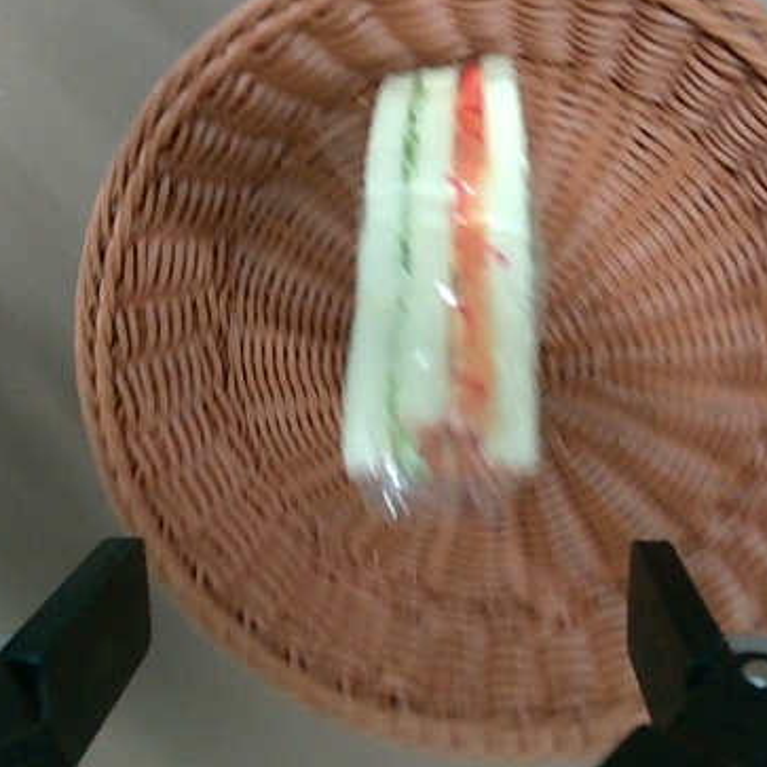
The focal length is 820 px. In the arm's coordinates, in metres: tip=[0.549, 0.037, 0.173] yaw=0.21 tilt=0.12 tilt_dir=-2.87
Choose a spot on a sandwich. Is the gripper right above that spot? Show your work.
Sandwich: pixel (442, 269)
Spot straight below the gripper: (425, 472)
Error right in the image ≈ 0.000 m
Error up in the image ≈ 0.045 m
Image right, in the arm's axes = (cos(yaw), sin(yaw)) = (cos(0.21), sin(0.21)) = (0.978, 0.208)
Image up, in the arm's axes = (-sin(yaw), cos(yaw)) = (-0.208, 0.978)
Move = error right * image right + error up * image up = 0.000 * (0.978, 0.208) + 0.045 * (-0.208, 0.978) = (-0.009, 0.044) m
Goal = tip + move = (0.549, 0.037) + (-0.009, 0.044) = (0.540, 0.081) m
Distance to move = sqrt((-0.009)^2 + 0.044^2) = 0.045 m
Lined up (within 0.02 m)? 0.045 >= 0.02, so no
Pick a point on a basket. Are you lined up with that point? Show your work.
Basket: pixel (744, 322)
Spot straight below the gripper: (425, 472)
Error right in the image ≈ 0.103 m
Error up in the image ≈ 0.013 m
Image right, in the arm's axes = (cos(yaw), sin(yaw)) = (cos(0.21), sin(0.21)) = (0.978, 0.208)
Image up, in the arm's axes = (-sin(yaw), cos(yaw)) = (-0.208, 0.978)
Move = error right * image right + error up * image up = 0.103 * (0.978, 0.208) + 0.013 * (-0.208, 0.978) = (0.098, 0.034) m
Goal = tip + move = (0.549, 0.037) + (0.098, 0.034) = (0.647, 0.071) m
Distance to move = sqrt(0.098^2 + 0.034^2) = 0.104 m
Lined up (within 0.02 m)? 0.104 >= 0.02, so no
